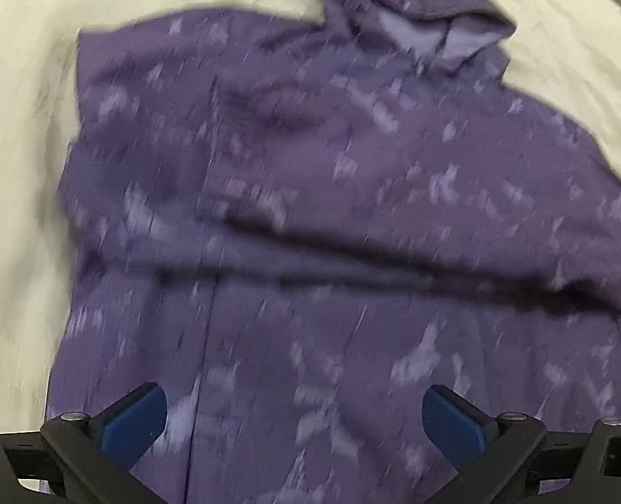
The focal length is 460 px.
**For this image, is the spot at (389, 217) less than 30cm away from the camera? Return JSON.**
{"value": true}

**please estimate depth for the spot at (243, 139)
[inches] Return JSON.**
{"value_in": 9.7}

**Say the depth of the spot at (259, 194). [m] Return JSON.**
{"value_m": 0.231}

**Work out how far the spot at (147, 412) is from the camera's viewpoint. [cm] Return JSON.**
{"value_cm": 11.4}

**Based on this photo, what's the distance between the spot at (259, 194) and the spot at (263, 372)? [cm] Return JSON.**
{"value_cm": 9.0}

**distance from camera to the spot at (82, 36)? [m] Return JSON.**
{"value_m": 0.246}

